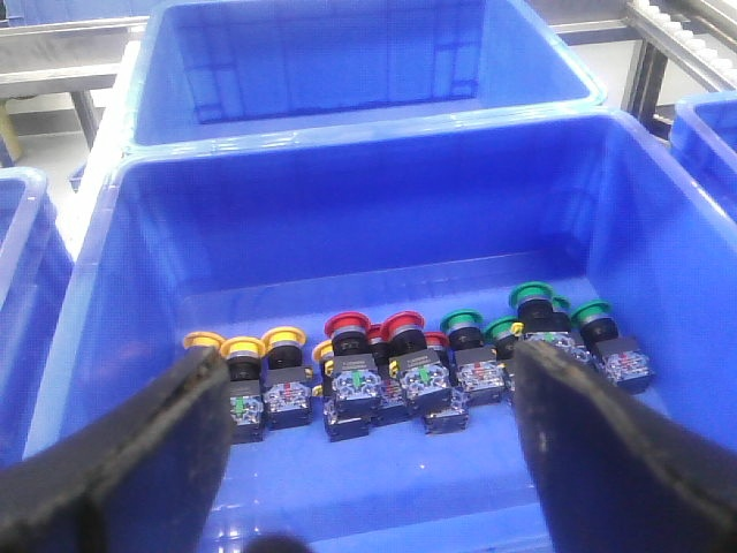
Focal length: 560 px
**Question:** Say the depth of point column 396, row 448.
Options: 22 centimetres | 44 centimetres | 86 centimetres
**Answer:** 44 centimetres

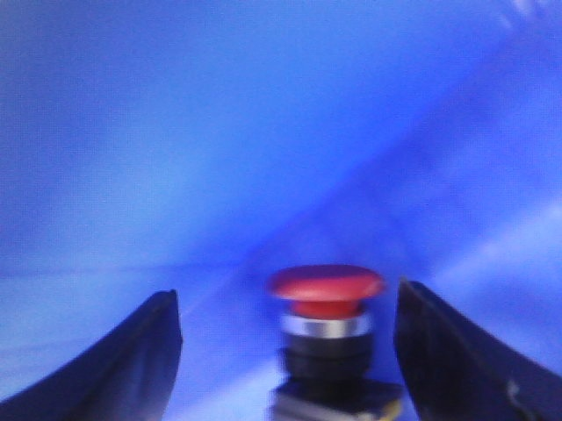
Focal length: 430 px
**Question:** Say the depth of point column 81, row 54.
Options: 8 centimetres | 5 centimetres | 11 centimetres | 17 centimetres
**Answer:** 8 centimetres

